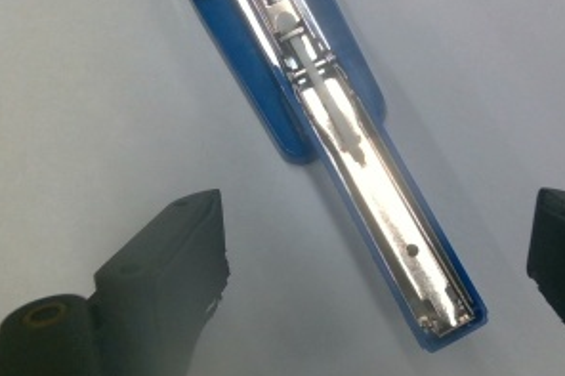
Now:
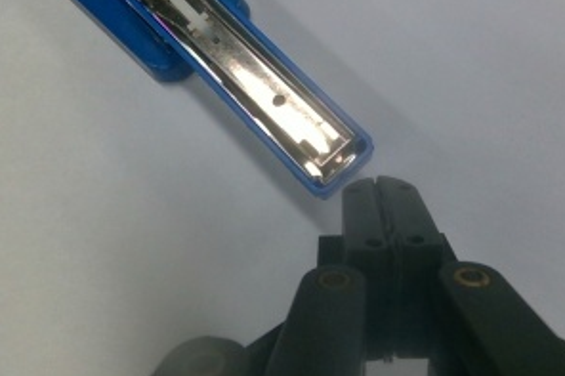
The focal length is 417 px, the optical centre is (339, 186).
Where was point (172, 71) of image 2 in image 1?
[301, 157]
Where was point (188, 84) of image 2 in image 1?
[310, 170]
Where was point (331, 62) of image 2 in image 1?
[451, 185]
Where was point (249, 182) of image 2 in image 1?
[345, 282]
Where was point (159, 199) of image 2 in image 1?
[258, 273]
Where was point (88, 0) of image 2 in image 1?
[239, 64]
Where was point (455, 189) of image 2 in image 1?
[536, 346]
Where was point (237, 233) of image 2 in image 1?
[323, 328]
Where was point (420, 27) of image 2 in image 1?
[546, 176]
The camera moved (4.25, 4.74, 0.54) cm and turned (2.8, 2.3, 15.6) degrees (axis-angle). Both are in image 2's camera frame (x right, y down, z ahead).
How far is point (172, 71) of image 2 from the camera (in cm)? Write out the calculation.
In image 1: (301, 157)
Lens distortion: small
Corrected for the turn = (301, 157) rotated by (-2.8, -2.3, -15.6) degrees = (281, 191)
Shift in y = 191 − 71 = 120 px
Pixels from centre = 191 − 186 = 5 px
Depth = (focal length × move down − pixels from centre × move ahead) / shift = (417 × 4.74 − 5 × 0.54) / 120 = (1976.58 − 2.7) / 120 = 1973.88 / 120 = 16.4 cm
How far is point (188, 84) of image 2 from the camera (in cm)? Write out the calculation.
In image 1: (310, 170)
Lens distortion: small
Corrected for the turn = (310, 170) rotated by (-2.8, -2.3, -15.6) degrees = (293, 201)
Shift in y = 201 − 84 = 117 px
Pixels from centre = 201 − 186 = 15 px
Depth = (focal length × move down − pixels from centre × move ahead) / shift = (417 × 4.74 − 15 × 0.54) / 117 = (1976.58 − 8.1) / 117 = 1968.48 / 117 = 16.8 cm
